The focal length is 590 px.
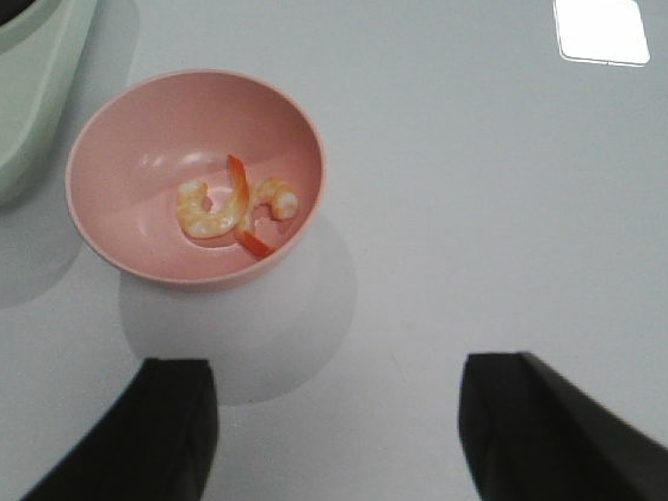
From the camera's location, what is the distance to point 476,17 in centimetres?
45.9

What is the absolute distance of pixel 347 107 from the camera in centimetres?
41.0

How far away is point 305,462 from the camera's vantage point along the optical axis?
1.003 feet

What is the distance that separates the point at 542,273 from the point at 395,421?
0.131 meters

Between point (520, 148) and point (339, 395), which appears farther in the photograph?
point (520, 148)

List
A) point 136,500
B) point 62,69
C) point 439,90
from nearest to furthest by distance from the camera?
point 136,500
point 62,69
point 439,90

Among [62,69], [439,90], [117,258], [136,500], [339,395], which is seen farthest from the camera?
[439,90]

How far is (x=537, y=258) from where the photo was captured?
1.207 ft

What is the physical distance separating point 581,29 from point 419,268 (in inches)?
9.94

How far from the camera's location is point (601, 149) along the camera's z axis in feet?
1.341

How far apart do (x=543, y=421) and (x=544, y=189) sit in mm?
319

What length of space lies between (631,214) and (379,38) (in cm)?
21.6

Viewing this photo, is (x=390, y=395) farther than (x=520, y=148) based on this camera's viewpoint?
No

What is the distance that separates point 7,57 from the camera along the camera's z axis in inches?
13.09

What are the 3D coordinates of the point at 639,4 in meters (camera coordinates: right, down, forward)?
(0.247, -0.199, 0.478)

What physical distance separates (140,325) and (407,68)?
25.9cm

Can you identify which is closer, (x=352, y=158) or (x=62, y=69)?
(x=62, y=69)

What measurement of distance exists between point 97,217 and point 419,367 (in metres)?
0.193

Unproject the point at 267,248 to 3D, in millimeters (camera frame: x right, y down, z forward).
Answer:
(-38, -1, 333)

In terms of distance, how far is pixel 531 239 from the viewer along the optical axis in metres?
0.373

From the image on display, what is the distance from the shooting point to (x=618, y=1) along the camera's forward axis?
47.7cm

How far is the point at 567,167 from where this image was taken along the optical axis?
0.400m

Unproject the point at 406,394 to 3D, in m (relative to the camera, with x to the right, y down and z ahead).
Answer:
(0.040, 0.079, 0.325)
